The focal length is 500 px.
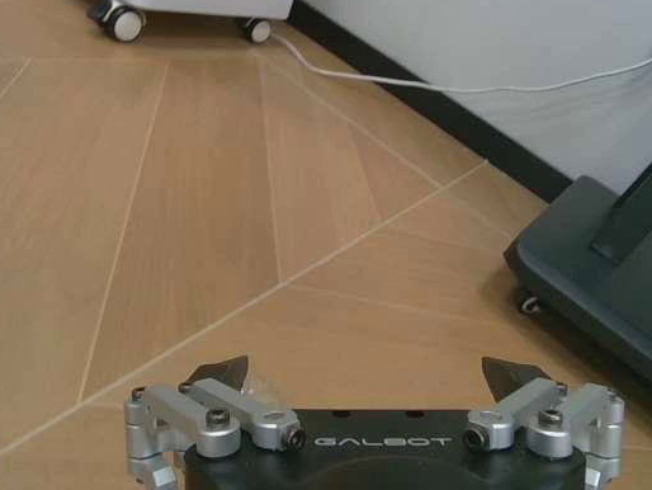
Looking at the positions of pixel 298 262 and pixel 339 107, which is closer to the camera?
pixel 298 262

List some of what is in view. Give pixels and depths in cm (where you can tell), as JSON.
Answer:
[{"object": "floor", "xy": [195, 198], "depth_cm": 50.8}, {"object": "white cable", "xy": [452, 89]}]

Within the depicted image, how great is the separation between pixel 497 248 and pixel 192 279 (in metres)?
0.45

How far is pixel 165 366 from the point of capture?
35.4cm

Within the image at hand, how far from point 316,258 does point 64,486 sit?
0.30 metres

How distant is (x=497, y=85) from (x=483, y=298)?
0.49 m

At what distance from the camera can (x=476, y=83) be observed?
91.2 cm

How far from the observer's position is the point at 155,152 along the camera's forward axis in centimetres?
54.0

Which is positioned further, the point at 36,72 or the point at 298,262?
the point at 36,72

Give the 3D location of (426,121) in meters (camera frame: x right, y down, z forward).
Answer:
(0.197, -0.241, 0.969)

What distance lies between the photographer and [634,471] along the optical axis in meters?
0.45

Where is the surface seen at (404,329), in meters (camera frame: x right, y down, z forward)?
(0.076, 0.082, 0.481)

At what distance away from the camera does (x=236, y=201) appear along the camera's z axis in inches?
20.94

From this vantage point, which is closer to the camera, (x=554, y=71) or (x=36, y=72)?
(x=36, y=72)

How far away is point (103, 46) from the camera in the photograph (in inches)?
26.60

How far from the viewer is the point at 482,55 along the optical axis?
2.919 ft

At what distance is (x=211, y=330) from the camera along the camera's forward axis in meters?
0.39

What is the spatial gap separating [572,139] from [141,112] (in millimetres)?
697
